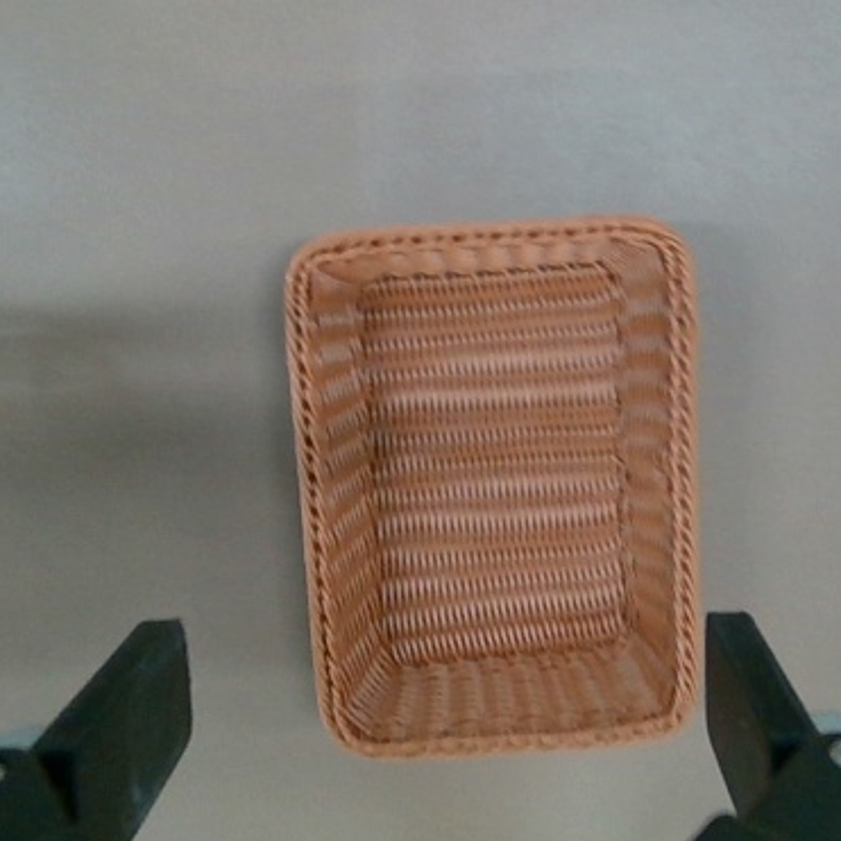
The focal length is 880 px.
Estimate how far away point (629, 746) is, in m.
0.620
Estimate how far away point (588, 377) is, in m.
0.586
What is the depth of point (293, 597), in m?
0.602
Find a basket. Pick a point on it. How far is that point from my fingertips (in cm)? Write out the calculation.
Where the fingertips would meet: pixel (448, 631), depth ≈ 16.4 cm
Basket: pixel (493, 377), depth ≈ 58.6 cm
Ahead = object depth - fingertip depth = 58.6 - 16.4 = 42.2 cm
Right of the fingertips ≈ 0.2 cm
Down from the fingertips ≈ -1.6 cm
Total distance = √(ahead² + right² + down²) = √(42.2² + 0.2² + (-1.6)²) = 42.2 cm
